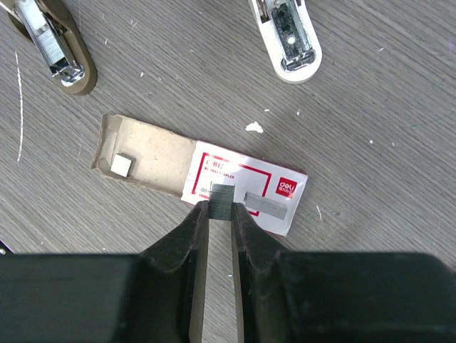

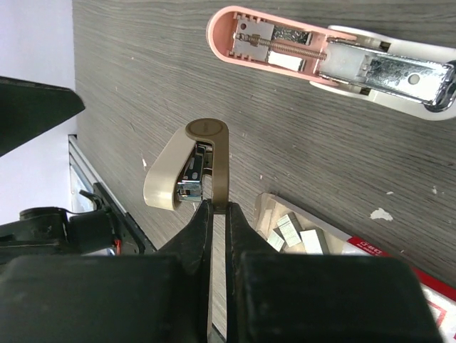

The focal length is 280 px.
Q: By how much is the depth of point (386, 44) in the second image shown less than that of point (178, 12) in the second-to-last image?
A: 5.5 centimetres
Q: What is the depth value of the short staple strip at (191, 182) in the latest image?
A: About 13.6 centimetres
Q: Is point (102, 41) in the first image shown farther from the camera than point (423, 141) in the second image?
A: Yes
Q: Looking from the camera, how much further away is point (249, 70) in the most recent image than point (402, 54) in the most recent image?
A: About 8.0 centimetres
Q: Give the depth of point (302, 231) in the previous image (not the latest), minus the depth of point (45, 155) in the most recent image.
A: -46.6 centimetres
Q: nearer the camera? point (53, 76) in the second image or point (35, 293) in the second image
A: Point (35, 293) in the second image
